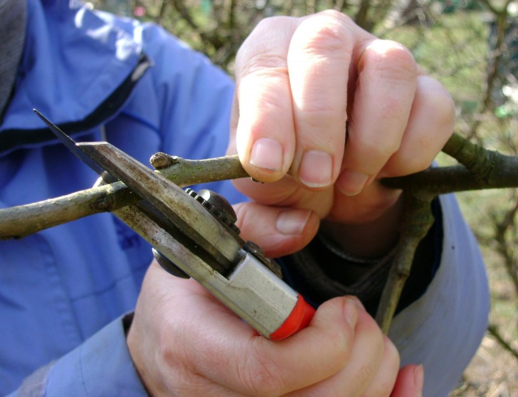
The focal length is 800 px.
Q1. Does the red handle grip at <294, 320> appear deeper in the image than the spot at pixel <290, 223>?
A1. No

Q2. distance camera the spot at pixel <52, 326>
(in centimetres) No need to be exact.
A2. Around 41 cm

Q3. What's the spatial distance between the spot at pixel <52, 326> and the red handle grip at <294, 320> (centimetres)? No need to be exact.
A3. Around 18 cm

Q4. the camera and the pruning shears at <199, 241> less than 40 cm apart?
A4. Yes

